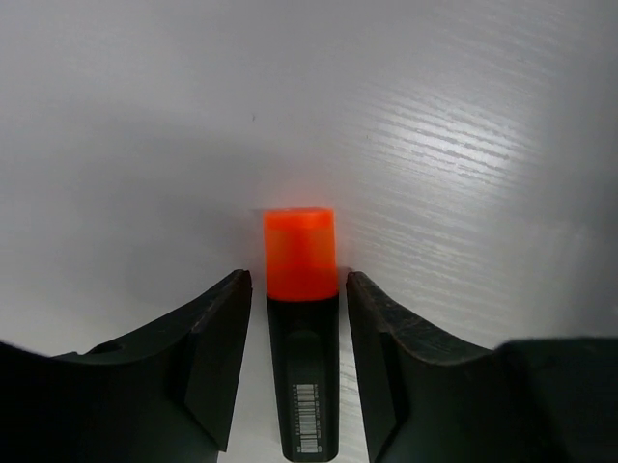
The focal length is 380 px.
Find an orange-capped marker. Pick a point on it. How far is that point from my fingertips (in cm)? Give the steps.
Where the fingertips would meet: at (296, 278), depth ≈ 14.9 cm
Orange-capped marker: at (299, 235), depth ≈ 13.2 cm
Forward = object depth - fingertip depth = 13.2 - 14.9 = -1.7 cm
Right of the fingertips ≈ 0.2 cm
Down from the fingertips ≈ -1.7 cm
Distance = √(forward² + right² + down²) = √((-1.7)² + 0.2² + (-1.7)²) = 2.4 cm
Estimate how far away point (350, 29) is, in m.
0.14
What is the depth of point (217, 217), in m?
0.15
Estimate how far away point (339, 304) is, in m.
0.15
